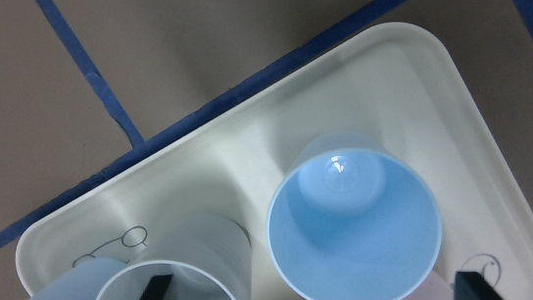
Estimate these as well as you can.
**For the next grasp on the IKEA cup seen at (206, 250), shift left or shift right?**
Hmm, left.

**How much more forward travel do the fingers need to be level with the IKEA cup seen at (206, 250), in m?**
About 0.065 meters, forward only.

